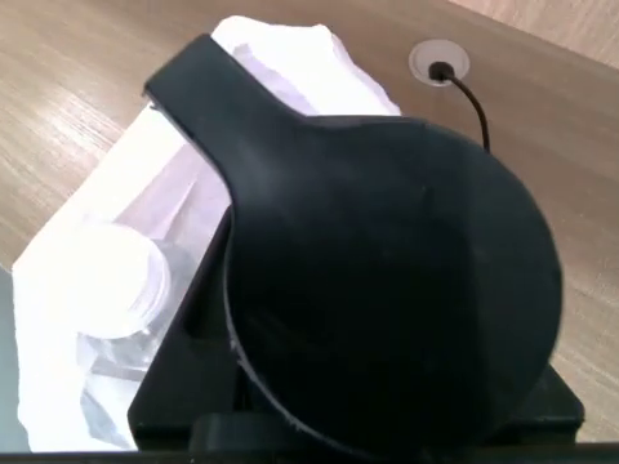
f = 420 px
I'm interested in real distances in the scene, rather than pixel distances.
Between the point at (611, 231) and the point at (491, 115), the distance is 14.3 cm.
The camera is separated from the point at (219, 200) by 35.3 cm.
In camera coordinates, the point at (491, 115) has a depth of 41.0 cm.
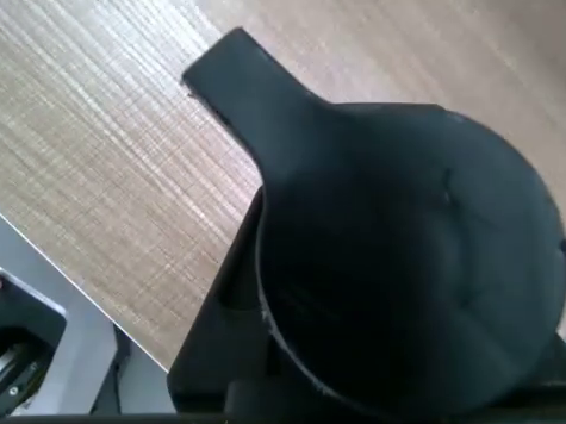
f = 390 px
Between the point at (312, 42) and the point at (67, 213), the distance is 15.6 cm.
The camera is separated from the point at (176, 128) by 20.4 cm.
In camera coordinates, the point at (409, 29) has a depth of 22.6 cm.
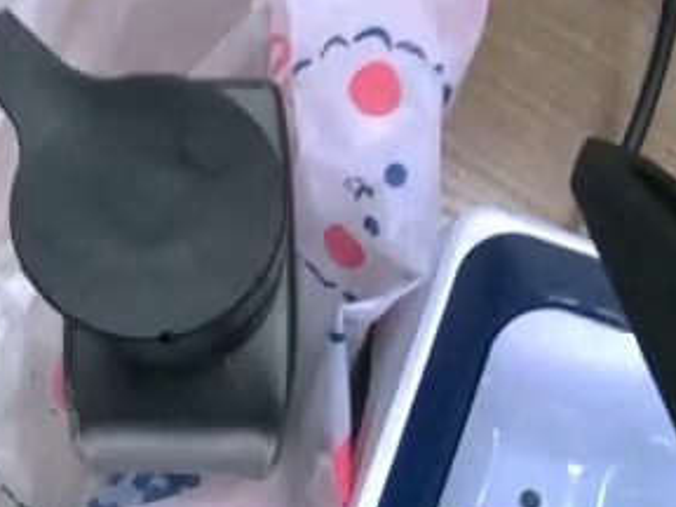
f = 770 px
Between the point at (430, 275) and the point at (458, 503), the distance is 4.6 cm.
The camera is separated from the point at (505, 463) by 16.7 cm.
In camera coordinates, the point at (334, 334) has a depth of 15.1 cm.
